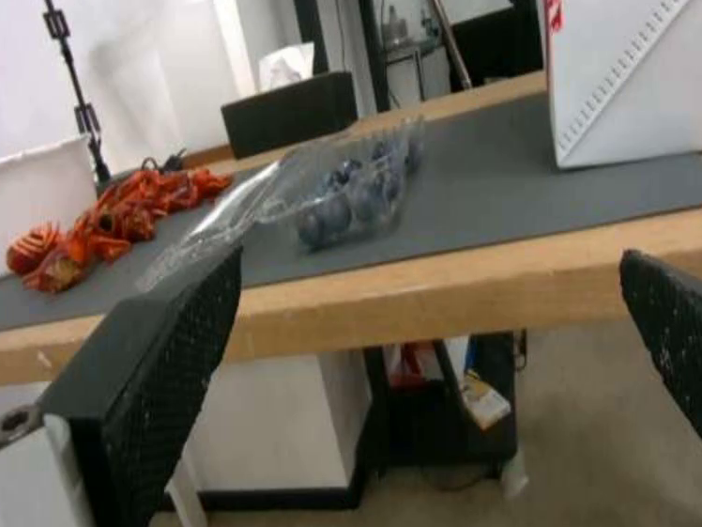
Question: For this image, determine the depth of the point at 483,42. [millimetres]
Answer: 2496 mm

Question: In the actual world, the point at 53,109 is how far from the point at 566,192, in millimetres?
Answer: 1189 mm

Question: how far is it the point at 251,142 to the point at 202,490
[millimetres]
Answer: 850 mm

